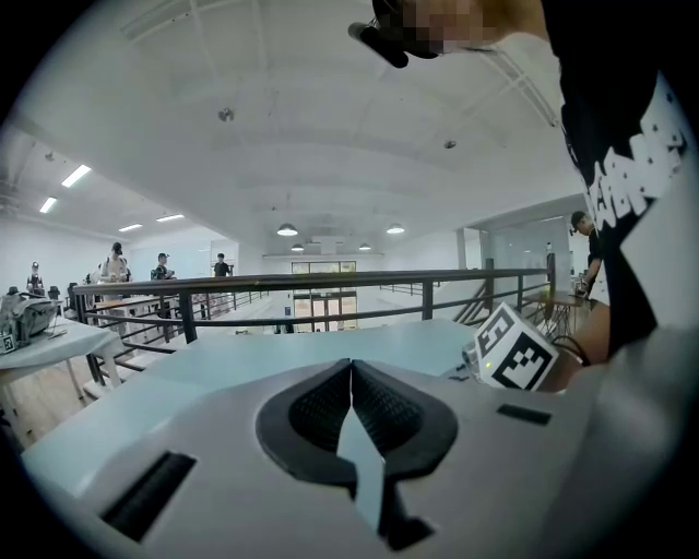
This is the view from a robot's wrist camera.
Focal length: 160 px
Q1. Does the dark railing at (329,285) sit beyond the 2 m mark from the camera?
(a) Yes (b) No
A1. b

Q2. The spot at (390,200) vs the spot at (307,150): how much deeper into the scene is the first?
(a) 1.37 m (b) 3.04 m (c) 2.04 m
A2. c

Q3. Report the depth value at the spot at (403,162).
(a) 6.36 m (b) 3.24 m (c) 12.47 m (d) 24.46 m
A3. b

